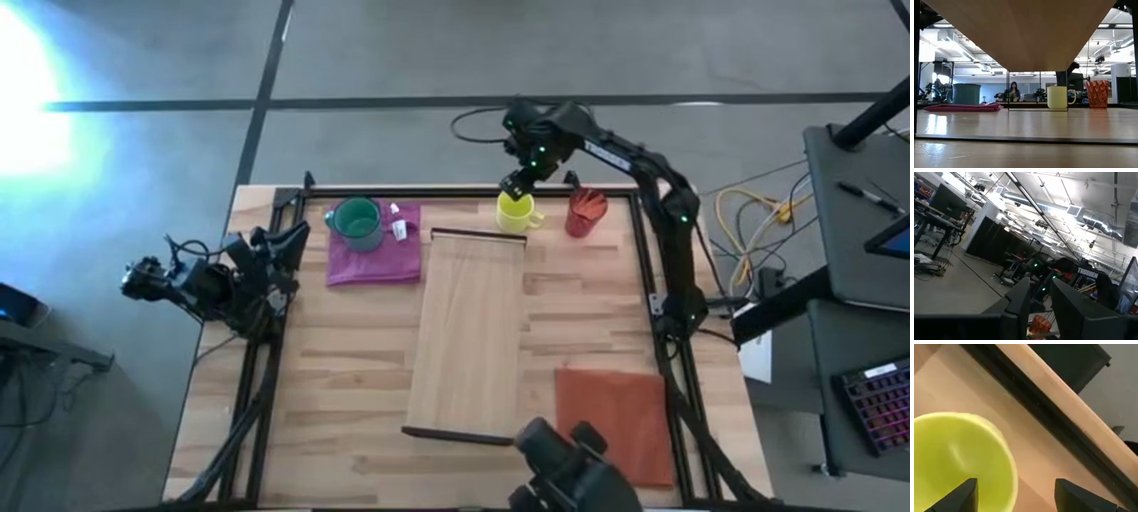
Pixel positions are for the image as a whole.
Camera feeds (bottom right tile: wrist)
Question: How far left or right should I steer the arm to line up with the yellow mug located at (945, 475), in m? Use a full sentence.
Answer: The side offset from the fingertips to the yellow mug located at (945, 475) works out to 0.061 m to the left.

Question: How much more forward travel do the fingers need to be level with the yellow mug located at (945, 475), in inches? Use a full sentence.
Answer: Projected onto the approach axis, the distance from the fingertips to the yellow mug located at (945, 475) comes to 3.3 in.

